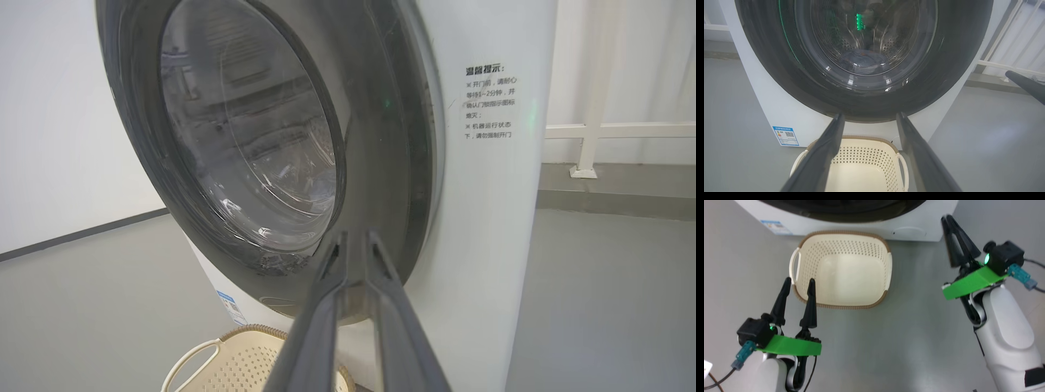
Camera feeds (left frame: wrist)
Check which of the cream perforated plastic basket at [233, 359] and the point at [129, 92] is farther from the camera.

the cream perforated plastic basket at [233, 359]

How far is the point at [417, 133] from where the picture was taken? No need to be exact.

roughly 16 centimetres

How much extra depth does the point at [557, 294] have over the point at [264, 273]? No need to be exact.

roughly 19 centimetres

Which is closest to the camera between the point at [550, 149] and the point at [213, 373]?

the point at [213, 373]

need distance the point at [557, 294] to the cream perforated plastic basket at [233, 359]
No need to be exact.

roughly 65 centimetres

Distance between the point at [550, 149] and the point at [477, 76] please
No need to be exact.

roughly 85 centimetres

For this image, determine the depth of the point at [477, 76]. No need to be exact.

roughly 16 centimetres

